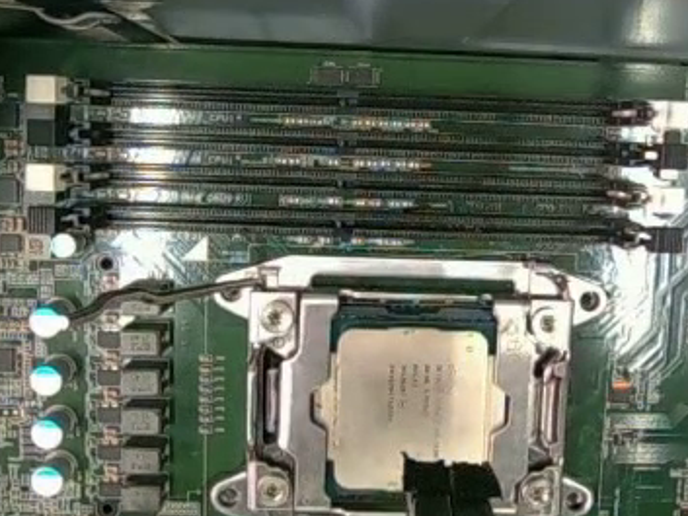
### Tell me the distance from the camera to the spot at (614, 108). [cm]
19.2cm.

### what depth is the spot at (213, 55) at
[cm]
19.4cm.

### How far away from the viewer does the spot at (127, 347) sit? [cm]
20.3cm.

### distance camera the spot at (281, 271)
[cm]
20.3cm.

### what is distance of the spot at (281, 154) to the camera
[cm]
19.8cm.

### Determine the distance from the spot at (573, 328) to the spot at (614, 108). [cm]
5.9cm.

